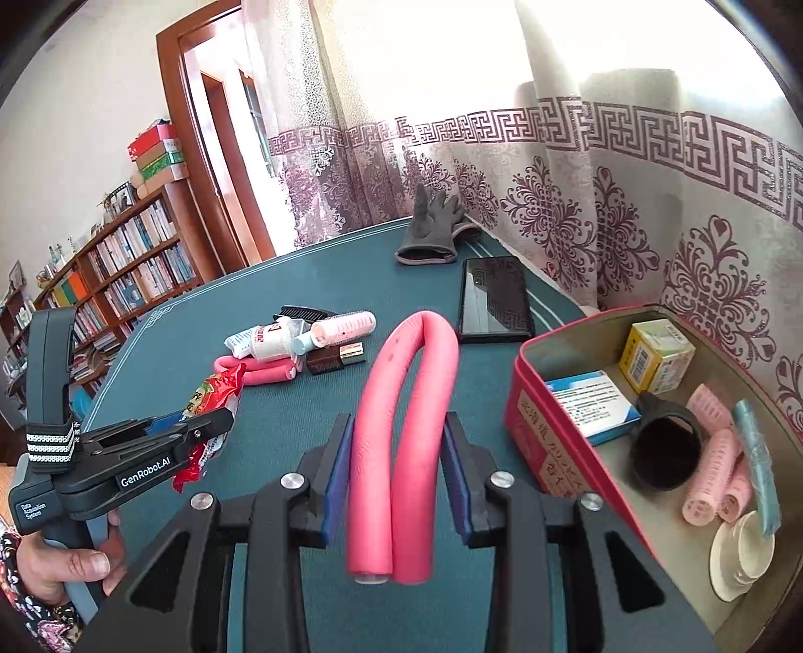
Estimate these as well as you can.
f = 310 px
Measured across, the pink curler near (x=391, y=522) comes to 3.0 cm.
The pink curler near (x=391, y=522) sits 8.8 cm from the camera.
